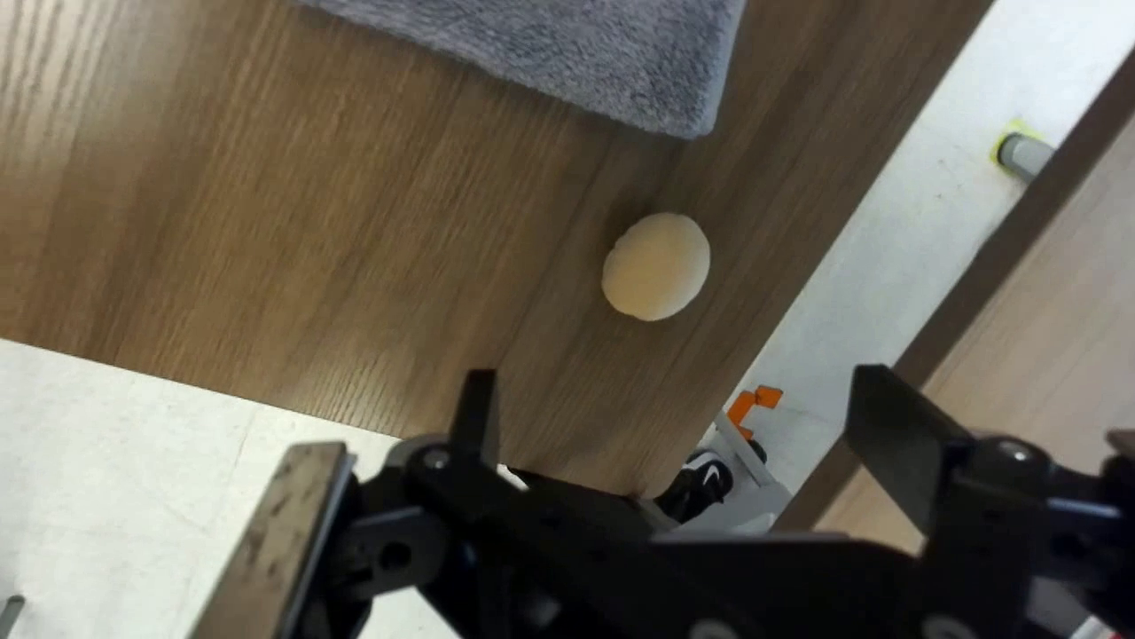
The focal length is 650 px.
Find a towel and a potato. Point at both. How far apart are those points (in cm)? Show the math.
Towel: at (603, 53), depth ≈ 26.5 cm
Potato: at (656, 267), depth ≈ 30.3 cm
Difference across the image ≈ 8.8 cm
Depth difference = 30.3 - 26.5 = 3.8 cm
Total distance = sqrt(difference across the image^2 + depth difference^2) = sqrt(8.8^2 + 3.8^2) = 9.6 cm
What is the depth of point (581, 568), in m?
0.082
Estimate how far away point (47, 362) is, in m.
0.964
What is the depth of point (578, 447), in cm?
37.3
